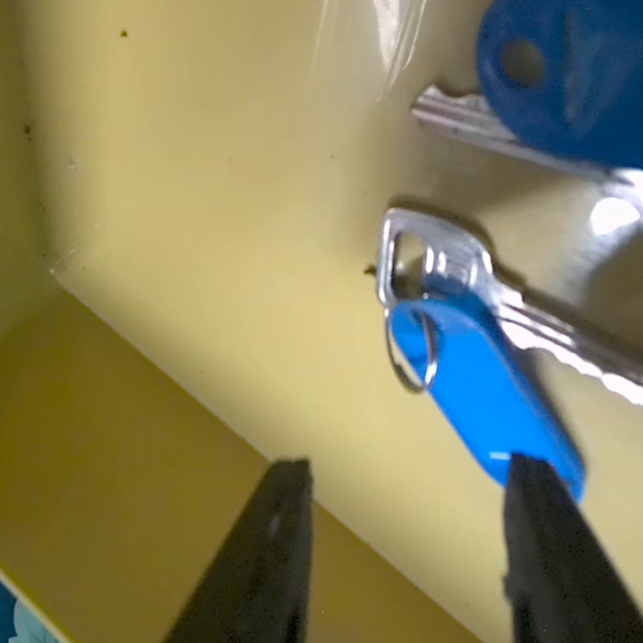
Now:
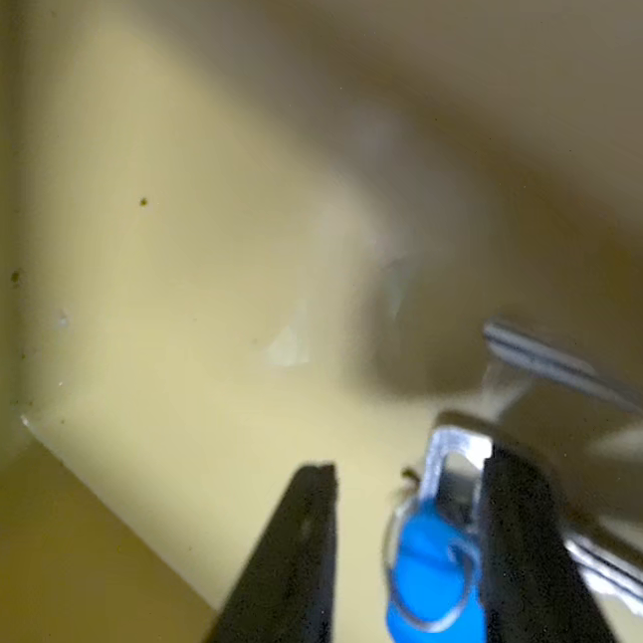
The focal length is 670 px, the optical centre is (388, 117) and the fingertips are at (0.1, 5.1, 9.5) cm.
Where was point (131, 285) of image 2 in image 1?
[125, 125]
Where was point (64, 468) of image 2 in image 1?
[87, 317]
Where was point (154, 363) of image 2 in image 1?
[158, 208]
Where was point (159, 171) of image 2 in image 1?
[140, 0]
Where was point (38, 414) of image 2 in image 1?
[63, 264]
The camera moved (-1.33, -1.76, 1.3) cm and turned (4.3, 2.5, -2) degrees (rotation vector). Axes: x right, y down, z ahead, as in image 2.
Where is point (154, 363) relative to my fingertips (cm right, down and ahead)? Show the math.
Match in image 1: (158, 208)
Lens distortion: small
Without the rotation = (158, 208) rotated by (-4.3, -2.5, 2) degrees = (118, 253)
Shift in y = 253 - 363 = -110 px
Pixels from centre = 253 - 117 = 136 px
Depth = (focal length * move down - pixels from centre * move ahead) / shift = (670 * (-1.76) - 136 * 1.3) / (-110) = (-1179.2 - 176.8) / (-110) = -1356 / (-110) = 12.3 cm
Right of the camera ≈ -4.3 cm
Down from the camera ≈ 4.3 cm
From the fingertips = (right, down, depth) - fingertips = (-4.3, 4.3, 12.3) - (0.1, 5.1, 9.5) = (-4.4, -0.8, 2.8) cm
Is that point where the fingertips would close? no
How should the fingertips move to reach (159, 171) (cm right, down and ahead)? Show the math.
Match in image 1: (140, 0)
Lens distortion: small, but non-square pixels can throw off triangulation
Depth ≈ 10.6 cm
Right of the camera = (x - centre x) * depth / focal length = (159 - 388) * 10.6 / 670 = -3.6 cm
Down from the camera = (y - centre y) * depth / focal length = (171 - 117) * 10.6 / 670 = 0.9 cm
From the fingertips = (right, down, depth) - fingertips = (-3.6, 0.9, 10.6) - (0.1, 5.1, 9.5) = (-3.7, -4.2, 1.1) cm
Is that point where the fingertips would close? no
